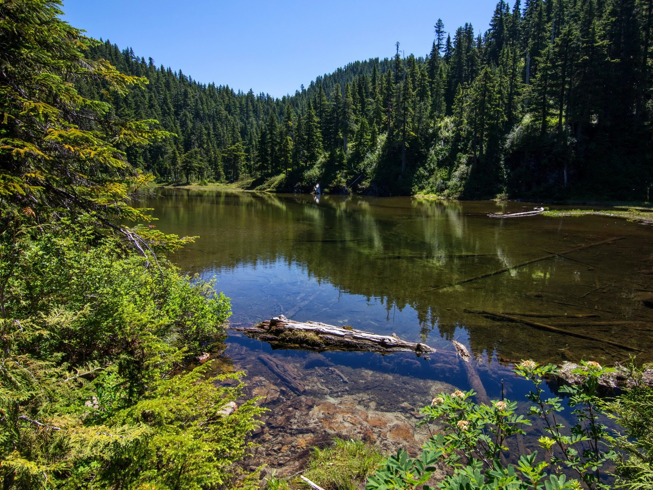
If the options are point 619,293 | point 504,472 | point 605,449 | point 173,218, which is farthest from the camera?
point 173,218

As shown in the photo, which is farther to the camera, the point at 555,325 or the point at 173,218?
the point at 173,218

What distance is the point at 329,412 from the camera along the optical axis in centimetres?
688

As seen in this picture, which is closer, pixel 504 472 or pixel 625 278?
pixel 504 472

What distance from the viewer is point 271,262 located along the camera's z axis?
60.5 feet

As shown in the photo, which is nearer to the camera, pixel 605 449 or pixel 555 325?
pixel 605 449

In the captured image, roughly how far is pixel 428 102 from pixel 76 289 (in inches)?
2914

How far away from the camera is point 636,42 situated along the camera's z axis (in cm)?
4484

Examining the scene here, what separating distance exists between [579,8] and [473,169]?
35.0 m

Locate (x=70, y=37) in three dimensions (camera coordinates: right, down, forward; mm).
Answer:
(-5879, -4800, 8633)

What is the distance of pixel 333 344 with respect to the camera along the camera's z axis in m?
9.51

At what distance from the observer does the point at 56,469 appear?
2.91 m

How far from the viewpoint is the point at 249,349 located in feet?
31.6

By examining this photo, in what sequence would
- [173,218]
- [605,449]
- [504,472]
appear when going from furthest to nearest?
[173,218]
[605,449]
[504,472]

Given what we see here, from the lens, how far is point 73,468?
10.6 feet

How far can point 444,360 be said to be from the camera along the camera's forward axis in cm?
862

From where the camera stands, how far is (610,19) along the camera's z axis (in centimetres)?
4526

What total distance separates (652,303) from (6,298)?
16.0 metres

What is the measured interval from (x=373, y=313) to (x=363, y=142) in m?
64.3

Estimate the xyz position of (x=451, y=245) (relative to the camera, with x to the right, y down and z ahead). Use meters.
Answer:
(7.54, 0.03, 20.87)

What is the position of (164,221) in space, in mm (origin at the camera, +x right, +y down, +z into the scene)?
(-13725, -2046, 31416)

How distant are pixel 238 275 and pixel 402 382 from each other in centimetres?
1024

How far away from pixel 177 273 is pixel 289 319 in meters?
3.66
